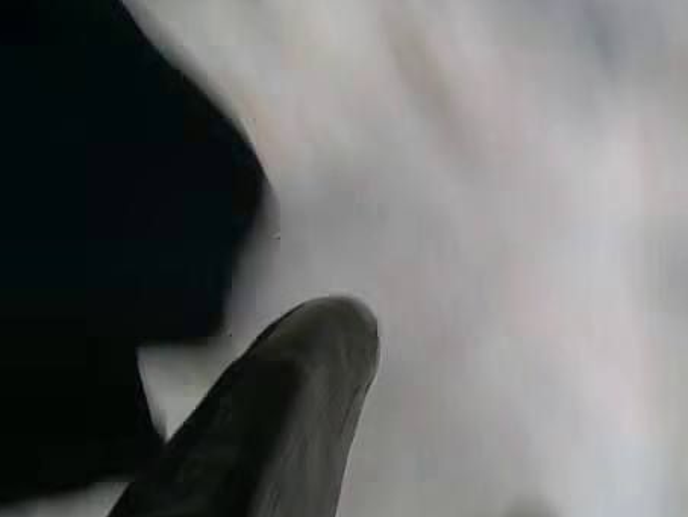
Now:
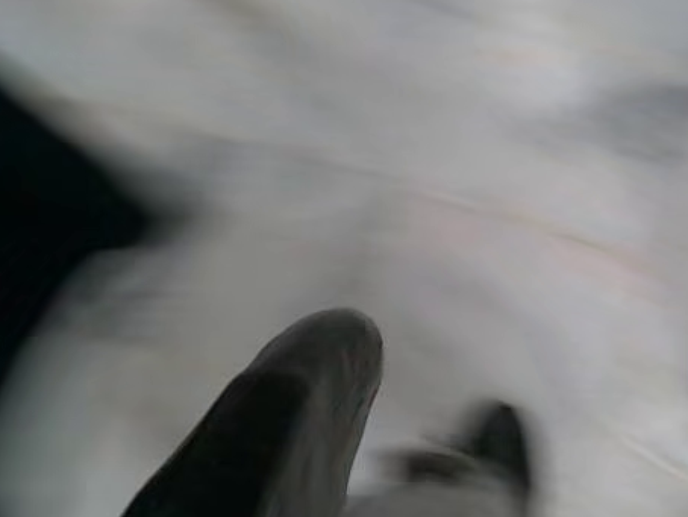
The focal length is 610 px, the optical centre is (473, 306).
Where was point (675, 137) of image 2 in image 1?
out of view
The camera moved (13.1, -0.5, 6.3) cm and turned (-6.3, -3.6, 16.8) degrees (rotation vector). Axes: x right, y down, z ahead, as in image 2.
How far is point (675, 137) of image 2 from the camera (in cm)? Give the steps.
Same point in image 1: out of view, so can't triangulate
Estimated depth: about 62.7 cm
